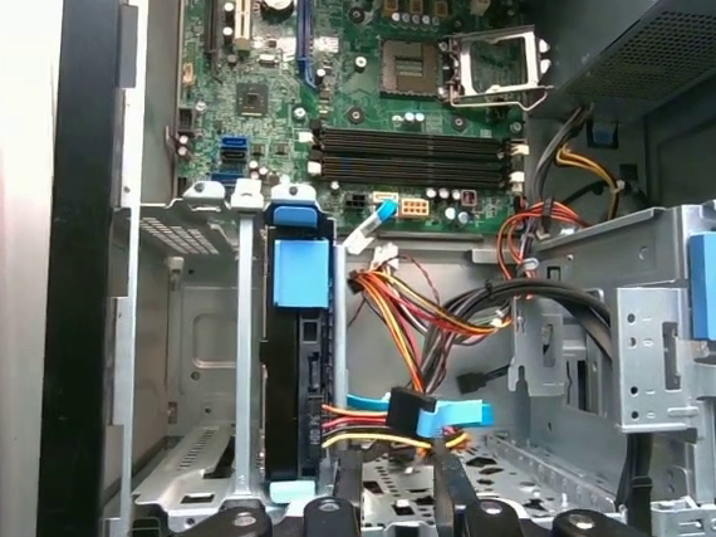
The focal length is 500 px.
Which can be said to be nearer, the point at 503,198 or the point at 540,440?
the point at 540,440

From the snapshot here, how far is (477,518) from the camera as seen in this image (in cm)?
10.5

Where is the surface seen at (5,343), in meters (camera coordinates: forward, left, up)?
(0.322, 0.229, -0.049)

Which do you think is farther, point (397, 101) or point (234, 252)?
point (397, 101)

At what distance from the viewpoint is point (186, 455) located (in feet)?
0.81

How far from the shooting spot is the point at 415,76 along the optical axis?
0.36m

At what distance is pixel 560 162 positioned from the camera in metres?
0.34

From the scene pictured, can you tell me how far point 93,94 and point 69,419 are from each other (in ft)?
0.36

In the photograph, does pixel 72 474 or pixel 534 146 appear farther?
pixel 534 146

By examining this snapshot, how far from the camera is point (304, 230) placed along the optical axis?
0.657 ft

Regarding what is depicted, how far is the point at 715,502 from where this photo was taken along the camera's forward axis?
204 mm

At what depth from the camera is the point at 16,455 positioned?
1.038 feet

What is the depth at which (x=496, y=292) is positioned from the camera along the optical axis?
1.009 feet

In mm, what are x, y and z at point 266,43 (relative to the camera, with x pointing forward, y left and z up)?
(346, 63, 155)

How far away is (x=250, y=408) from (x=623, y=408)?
0.496ft

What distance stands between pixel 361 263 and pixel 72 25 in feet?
0.72

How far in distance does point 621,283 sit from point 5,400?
1.241 feet

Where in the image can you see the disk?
(300, 377)
